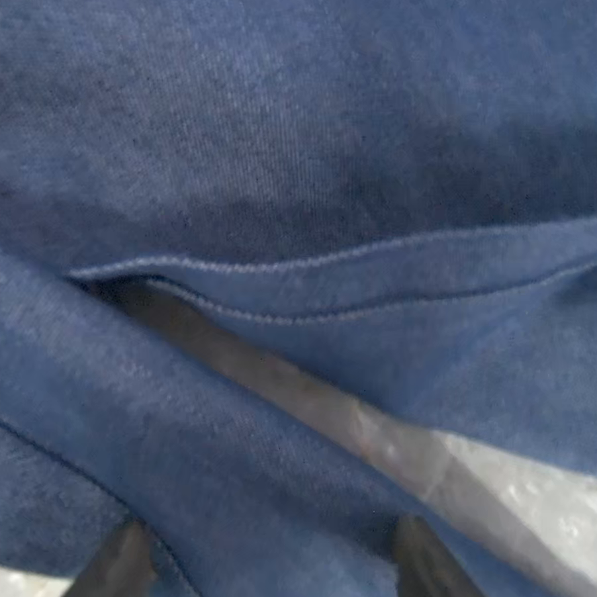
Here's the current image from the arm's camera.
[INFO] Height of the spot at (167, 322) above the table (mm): 0
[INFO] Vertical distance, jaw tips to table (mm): 22
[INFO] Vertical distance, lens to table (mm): 109
